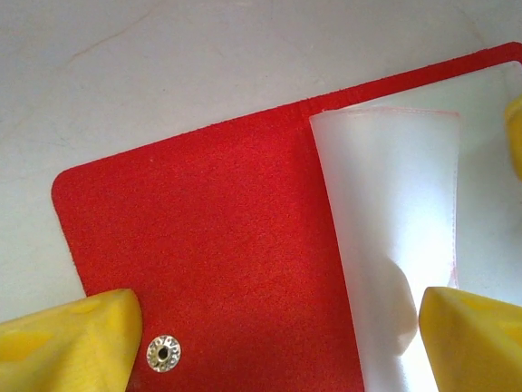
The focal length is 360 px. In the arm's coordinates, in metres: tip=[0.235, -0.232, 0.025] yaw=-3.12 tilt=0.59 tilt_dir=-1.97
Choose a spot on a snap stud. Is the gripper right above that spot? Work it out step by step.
Snap stud: pixel (163, 352)
Going straight down, the gripper lands at: (271, 298)
Offset right in the image ≈ -0.030 m
Offset up in the image ≈ -0.013 m
Image right, in the arm's axes = (cos(yaw), sin(yaw)) = (cos(-3.12), sin(-3.12)) = (-1.000, -0.022)
Image up, in the arm's axes = (-sin(yaw), cos(yaw)) = (0.022, -1.000)
Move = offset right × image right + offset up × image up = -0.030 × (-1.000, -0.022) + (-0.013) × (0.022, -1.000) = (0.030, 0.014) m
New position = tip + move = (0.235, -0.232) + (0.030, 0.014) = (0.265, -0.218) m
Distance to move = √(0.030² + 0.014²) = 0.033 m
Lined up (within 0.02 m)? 0.033 ≥ 0.02, so no
